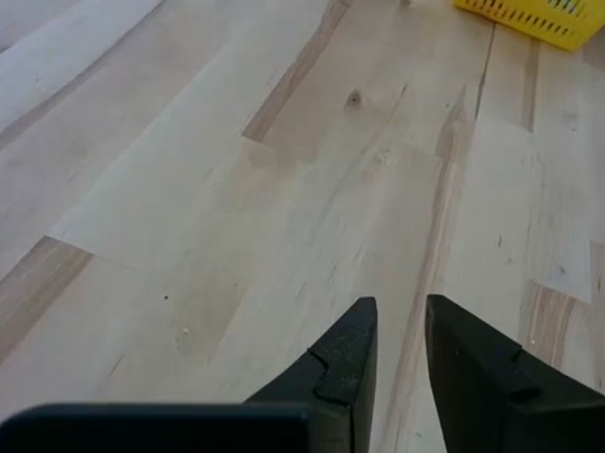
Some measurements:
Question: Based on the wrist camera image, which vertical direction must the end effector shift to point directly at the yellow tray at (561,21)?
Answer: up

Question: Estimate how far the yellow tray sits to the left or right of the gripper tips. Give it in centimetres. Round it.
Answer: right by 16

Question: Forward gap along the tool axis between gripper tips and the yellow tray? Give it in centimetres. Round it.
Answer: 32

